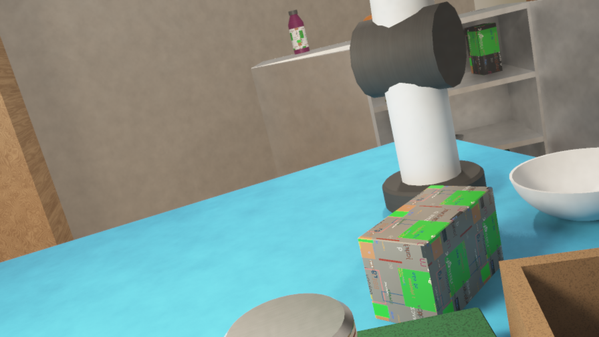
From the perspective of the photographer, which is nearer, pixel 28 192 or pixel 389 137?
pixel 28 192

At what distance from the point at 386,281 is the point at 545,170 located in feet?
1.007

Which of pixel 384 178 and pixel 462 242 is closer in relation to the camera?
pixel 462 242

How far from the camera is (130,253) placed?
2.696ft

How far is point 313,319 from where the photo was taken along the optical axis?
293 mm

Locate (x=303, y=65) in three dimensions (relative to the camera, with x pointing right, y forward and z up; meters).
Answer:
(0.010, 1.477, 0.278)

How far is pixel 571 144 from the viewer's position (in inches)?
60.07

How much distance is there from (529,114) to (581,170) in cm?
115.5

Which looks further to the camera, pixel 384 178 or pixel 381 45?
pixel 384 178

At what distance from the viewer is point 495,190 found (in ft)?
2.355

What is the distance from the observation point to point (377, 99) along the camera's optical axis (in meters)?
1.782

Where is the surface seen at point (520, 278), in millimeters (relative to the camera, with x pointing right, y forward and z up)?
(142, 350, -71)

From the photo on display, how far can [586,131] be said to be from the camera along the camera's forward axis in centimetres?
144.4

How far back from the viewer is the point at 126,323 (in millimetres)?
596

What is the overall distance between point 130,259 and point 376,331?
0.495m

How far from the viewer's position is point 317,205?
0.830 meters

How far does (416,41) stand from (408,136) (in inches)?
4.72

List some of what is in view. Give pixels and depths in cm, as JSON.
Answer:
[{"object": "box", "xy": [432, 253], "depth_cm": 43.0}]
